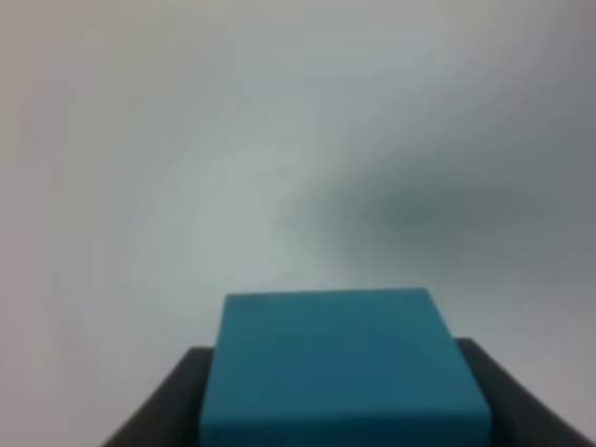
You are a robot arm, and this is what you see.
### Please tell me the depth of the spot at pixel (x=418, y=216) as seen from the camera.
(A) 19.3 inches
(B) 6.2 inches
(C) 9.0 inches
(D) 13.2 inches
C

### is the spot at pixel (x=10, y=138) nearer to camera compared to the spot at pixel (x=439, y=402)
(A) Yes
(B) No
B

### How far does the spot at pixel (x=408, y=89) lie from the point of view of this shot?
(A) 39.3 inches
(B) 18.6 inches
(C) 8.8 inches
C

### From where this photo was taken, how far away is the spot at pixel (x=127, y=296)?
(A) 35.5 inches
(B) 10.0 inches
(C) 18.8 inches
B

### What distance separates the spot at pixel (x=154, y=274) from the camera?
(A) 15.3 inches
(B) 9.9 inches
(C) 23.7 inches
B

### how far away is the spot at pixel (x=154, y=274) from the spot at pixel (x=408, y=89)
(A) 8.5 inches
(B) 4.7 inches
B

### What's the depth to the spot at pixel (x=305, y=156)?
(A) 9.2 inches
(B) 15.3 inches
A

